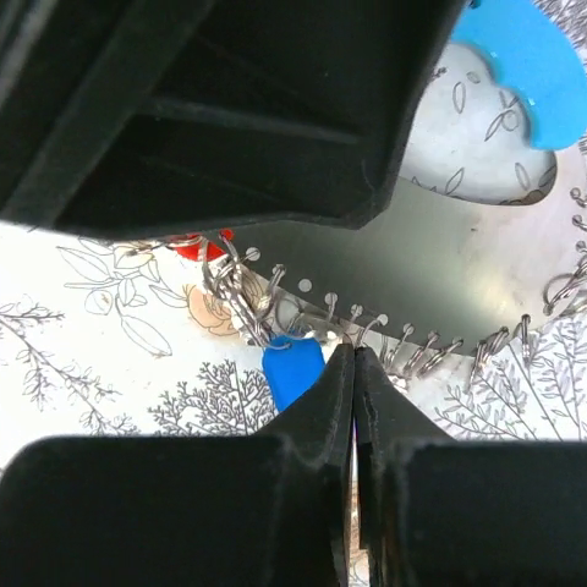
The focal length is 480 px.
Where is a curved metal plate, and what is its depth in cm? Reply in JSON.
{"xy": [455, 268], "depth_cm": 17.2}
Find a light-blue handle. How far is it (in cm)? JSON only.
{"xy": [531, 60], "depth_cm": 15.5}
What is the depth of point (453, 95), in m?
0.163
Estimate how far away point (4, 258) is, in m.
0.151
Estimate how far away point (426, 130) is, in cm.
16.4
